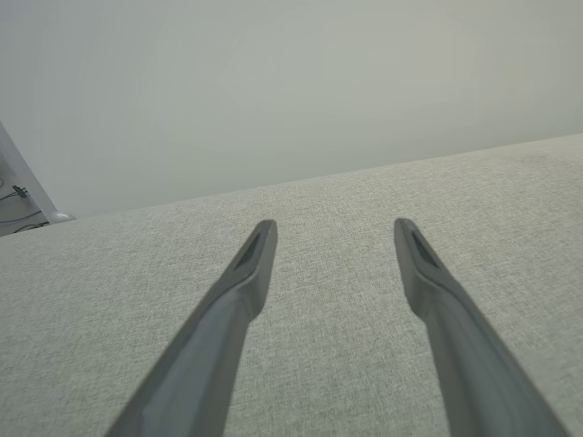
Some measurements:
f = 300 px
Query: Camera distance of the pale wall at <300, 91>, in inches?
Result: About 18.6 inches
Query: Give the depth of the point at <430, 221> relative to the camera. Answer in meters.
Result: About 0.223 meters
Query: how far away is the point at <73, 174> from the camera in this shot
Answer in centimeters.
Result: About 53.6 centimeters
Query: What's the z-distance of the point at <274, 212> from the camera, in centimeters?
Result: About 26.8 centimeters
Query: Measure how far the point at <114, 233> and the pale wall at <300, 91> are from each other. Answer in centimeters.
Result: About 34.0 centimeters
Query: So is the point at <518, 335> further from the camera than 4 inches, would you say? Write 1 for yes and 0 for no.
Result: 1
